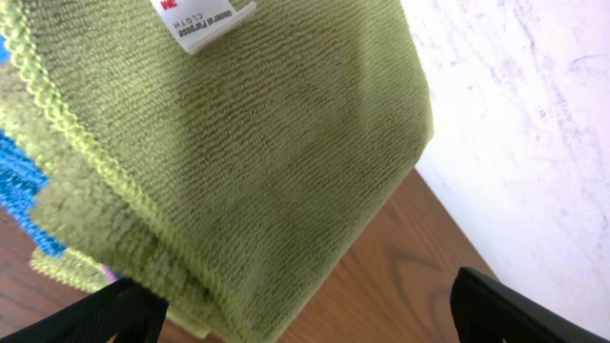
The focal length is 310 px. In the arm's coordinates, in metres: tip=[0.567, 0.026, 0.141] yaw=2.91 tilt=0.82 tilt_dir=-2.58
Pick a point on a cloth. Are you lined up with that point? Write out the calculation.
Cloth: at (225, 160)
Where the gripper would land if lowered straight down: (279, 272)
Offset right in the picture ≈ -0.020 m
Offset up in the picture ≈ 0.037 m
Picture right, in the arm's axes = (cos(yaw), sin(yaw)) = (cos(2.91), sin(2.91)) = (-0.973, 0.230)
Picture up, in the arm's axes = (-sin(yaw), cos(yaw)) = (-0.230, -0.973)
Move = offset right × picture right + offset up × picture up = -0.020 × (-0.973, 0.230) + 0.037 × (-0.230, -0.973) = (0.011, -0.041) m
Target = tip + move = (0.567, 0.026) + (0.011, -0.041) = (0.578, -0.015) m
Length of the move = √(0.011² + (-0.041)²) = 0.042 m
Lined up (within 0.02 m)? 0.042 ≥ 0.02, so no
